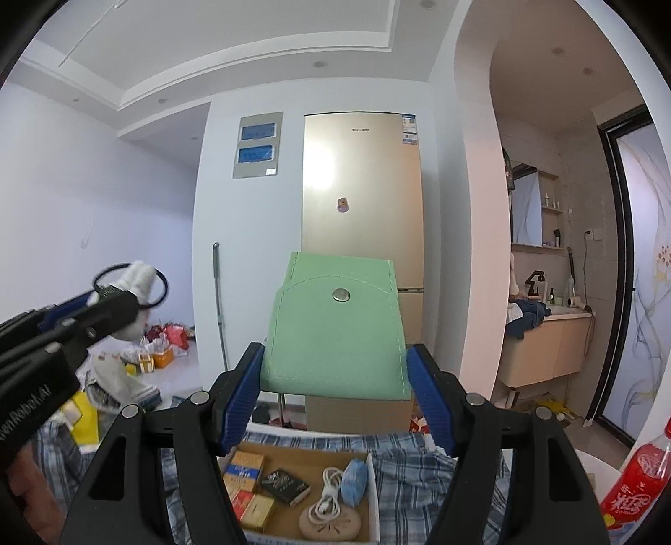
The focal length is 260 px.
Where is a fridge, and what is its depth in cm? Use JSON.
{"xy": [362, 175], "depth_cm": 104.6}
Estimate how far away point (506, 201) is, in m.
1.060
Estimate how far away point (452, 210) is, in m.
1.328
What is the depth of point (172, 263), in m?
2.951
